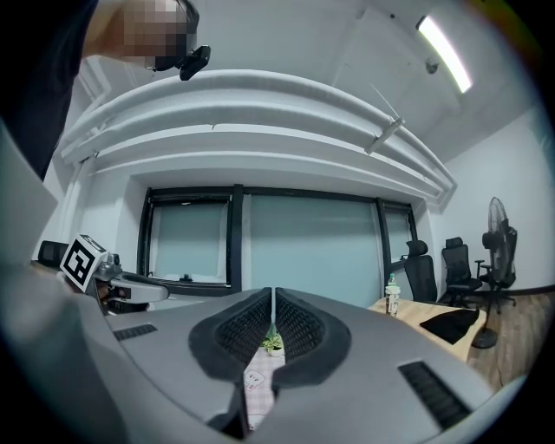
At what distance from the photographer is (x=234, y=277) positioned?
0.939 meters

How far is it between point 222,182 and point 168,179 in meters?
0.468

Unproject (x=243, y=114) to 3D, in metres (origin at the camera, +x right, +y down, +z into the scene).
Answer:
(-0.201, -0.655, 0.641)

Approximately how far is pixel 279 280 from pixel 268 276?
0.355 feet

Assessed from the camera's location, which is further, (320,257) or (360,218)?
(360,218)

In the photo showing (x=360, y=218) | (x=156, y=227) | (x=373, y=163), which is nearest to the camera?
(x=156, y=227)

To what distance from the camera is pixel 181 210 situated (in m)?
1.034

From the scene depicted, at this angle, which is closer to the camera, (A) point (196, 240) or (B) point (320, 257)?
(A) point (196, 240)

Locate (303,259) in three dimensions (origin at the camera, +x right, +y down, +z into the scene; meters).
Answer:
(0.252, 0.342, 1.172)

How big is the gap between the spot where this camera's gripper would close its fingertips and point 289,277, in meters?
1.105

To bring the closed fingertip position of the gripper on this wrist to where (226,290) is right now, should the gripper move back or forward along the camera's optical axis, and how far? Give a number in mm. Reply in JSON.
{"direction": "forward", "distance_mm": 820}

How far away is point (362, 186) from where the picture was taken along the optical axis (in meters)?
1.151

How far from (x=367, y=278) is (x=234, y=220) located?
1530 millimetres

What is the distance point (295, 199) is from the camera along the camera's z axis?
1.285 metres

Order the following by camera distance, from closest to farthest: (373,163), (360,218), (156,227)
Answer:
(156,227), (373,163), (360,218)

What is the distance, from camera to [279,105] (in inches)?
25.09

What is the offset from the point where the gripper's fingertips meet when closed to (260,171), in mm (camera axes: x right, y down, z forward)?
(-113, -435, 821)

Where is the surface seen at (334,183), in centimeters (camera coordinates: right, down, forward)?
(52.8, -36.3, 111.9)

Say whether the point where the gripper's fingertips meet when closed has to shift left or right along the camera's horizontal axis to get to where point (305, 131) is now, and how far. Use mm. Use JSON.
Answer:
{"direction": "right", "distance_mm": 207}

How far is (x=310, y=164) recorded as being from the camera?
100.3 cm

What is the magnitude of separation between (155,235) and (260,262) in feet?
3.314

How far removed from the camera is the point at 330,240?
1260 millimetres

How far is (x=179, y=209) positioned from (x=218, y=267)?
0.642m

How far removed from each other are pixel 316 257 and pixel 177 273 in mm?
1272

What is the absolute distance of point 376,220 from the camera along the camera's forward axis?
1418 millimetres

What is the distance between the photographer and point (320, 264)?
118.7 centimetres

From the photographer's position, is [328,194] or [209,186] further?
[328,194]
